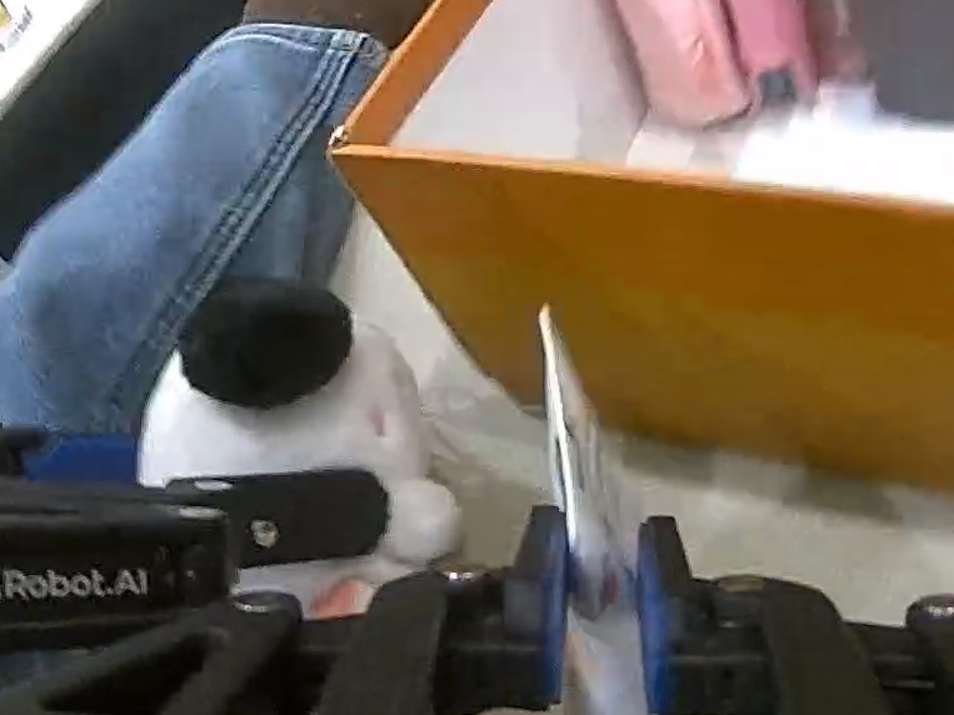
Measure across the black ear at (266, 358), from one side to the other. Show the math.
Actual size ~ 2.9 cm
Opposite edges: (266, 280), (266, 408)
Apparent size = 408 - 280 = 128 px
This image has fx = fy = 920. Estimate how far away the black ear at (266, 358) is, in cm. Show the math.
Depth = focal length * actual size / apparent size = 920 * 2.9 / 128 = 20.8 cm
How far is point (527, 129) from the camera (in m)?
0.277
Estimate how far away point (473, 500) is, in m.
0.281
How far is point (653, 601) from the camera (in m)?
0.092
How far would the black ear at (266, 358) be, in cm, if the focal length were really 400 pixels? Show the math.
Depth = focal length * actual size / apparent size = 400 * 2.9 / 128 = 9.1 cm
